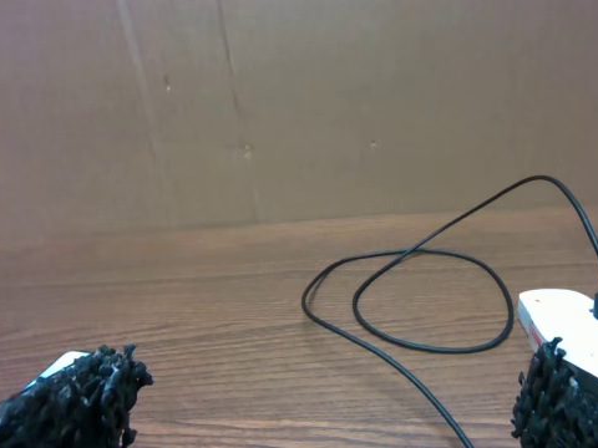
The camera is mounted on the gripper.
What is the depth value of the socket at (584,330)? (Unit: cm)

The camera is 26.1 centimetres from the socket at (584,330).

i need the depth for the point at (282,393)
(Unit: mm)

Depth: 330 millimetres.

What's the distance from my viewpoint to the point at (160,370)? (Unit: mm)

Maybe 380 millimetres.

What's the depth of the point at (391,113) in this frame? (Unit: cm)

The camera is 54.9 centimetres from the point at (391,113).

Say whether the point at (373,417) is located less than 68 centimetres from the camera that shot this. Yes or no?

yes

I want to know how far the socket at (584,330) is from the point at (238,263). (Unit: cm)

Roughly 39.3 centimetres in a straight line.

